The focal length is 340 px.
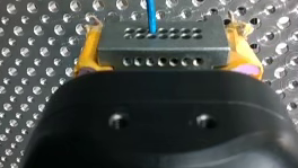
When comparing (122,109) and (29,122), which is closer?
(122,109)

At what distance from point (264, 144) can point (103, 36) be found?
0.07 m

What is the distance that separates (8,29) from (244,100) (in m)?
0.27

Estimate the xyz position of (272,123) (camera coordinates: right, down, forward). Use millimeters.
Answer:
(29, 9, 80)

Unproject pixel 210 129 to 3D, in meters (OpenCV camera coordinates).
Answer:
(0.014, 0.010, 0.076)

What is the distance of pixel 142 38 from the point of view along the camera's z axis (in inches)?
4.87

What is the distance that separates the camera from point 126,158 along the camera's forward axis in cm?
7.1

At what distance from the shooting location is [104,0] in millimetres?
269

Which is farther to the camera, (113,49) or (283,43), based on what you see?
(283,43)

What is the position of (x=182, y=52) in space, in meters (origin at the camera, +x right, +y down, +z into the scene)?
(0.012, -0.011, 0.119)

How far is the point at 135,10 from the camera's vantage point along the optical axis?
0.27 m

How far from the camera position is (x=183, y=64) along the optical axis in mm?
122

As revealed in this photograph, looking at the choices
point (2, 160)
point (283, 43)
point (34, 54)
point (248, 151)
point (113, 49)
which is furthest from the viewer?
point (2, 160)

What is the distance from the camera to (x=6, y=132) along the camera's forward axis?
0.37 m

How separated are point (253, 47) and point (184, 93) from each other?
190mm

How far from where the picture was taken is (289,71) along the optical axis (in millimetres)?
260

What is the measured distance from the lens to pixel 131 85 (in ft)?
0.29

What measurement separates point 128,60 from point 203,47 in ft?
0.09

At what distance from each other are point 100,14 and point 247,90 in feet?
0.68

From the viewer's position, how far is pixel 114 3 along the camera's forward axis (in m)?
0.27

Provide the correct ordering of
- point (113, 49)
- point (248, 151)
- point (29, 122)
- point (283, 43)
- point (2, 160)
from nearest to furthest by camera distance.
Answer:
1. point (248, 151)
2. point (113, 49)
3. point (283, 43)
4. point (29, 122)
5. point (2, 160)

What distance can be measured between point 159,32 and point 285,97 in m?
0.18

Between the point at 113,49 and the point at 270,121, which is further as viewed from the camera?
the point at 113,49
